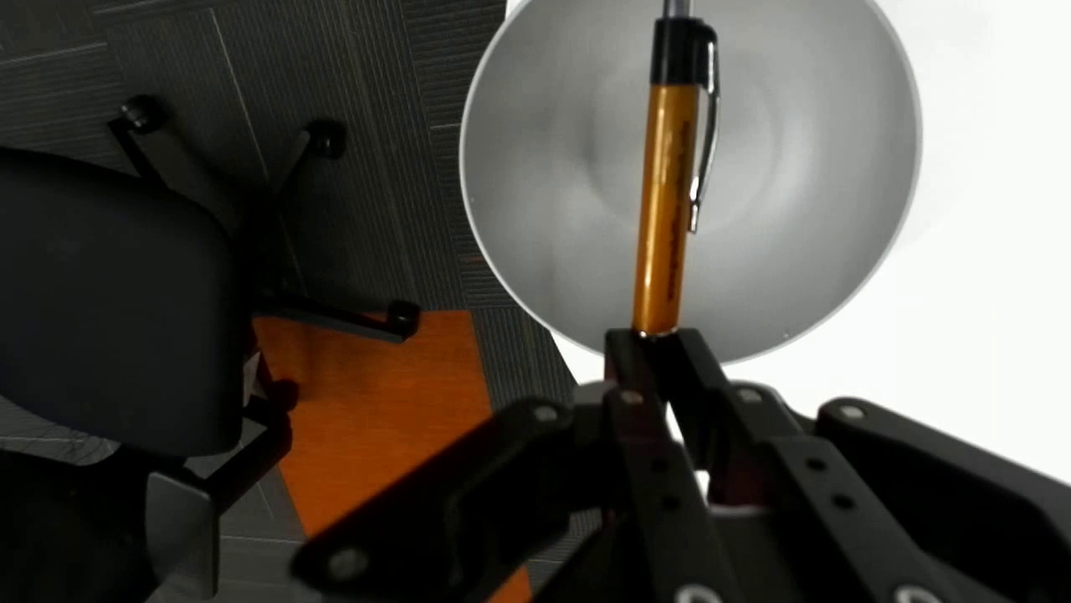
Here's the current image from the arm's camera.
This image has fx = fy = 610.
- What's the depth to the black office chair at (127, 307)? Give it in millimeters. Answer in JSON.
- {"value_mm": 840}
